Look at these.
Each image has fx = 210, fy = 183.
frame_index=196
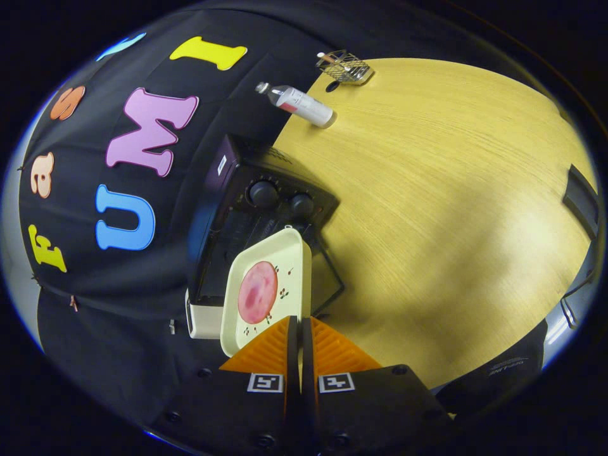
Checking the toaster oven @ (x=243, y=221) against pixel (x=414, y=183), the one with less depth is pixel (x=414, y=183).
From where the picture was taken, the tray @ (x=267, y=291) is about 20.3 centimeters away.
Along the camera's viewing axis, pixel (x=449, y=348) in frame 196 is 14.3 centimeters out.
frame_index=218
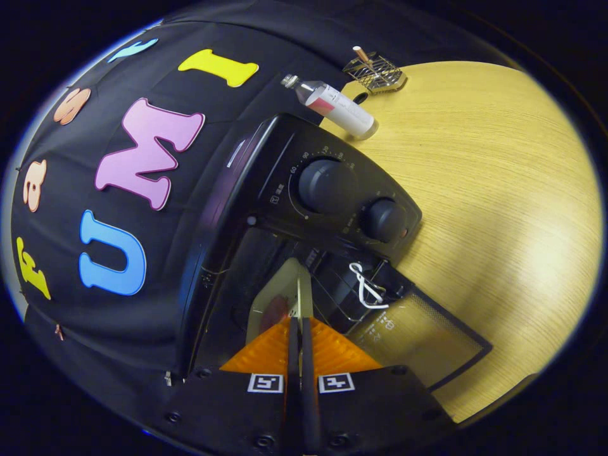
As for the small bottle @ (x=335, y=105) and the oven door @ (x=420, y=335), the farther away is the small bottle.
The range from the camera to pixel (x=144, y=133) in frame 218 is 45.6 centimeters.
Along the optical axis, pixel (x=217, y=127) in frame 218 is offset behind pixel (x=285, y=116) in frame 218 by 45.7 centimeters.
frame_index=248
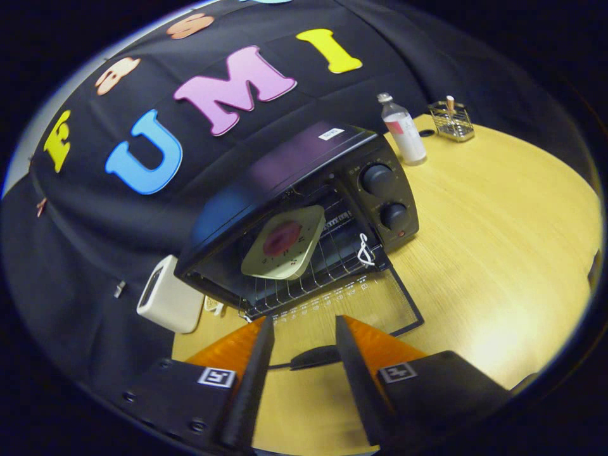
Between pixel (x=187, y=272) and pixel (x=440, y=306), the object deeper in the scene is pixel (x=187, y=272).
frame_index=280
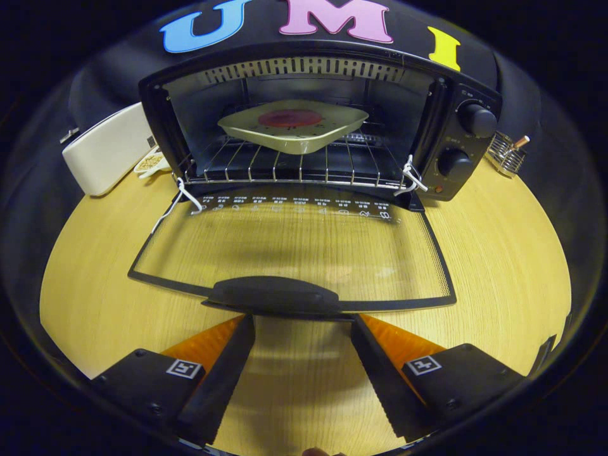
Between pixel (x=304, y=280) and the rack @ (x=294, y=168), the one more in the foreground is pixel (x=304, y=280).
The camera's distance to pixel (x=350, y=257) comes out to 17.3 centimeters.
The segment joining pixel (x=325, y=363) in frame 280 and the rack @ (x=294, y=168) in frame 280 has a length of 20.7 centimeters.
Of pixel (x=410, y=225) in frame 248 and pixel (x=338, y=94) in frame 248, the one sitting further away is pixel (x=338, y=94) in frame 248.
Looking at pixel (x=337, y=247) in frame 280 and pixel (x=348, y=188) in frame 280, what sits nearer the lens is pixel (x=337, y=247) in frame 280.
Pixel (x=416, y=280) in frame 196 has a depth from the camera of 21.0 centimeters.
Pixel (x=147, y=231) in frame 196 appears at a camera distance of 73.1 centimeters.
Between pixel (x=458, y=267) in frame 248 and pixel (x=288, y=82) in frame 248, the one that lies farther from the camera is pixel (x=288, y=82) in frame 248.
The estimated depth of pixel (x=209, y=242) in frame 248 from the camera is 22.5 centimeters.
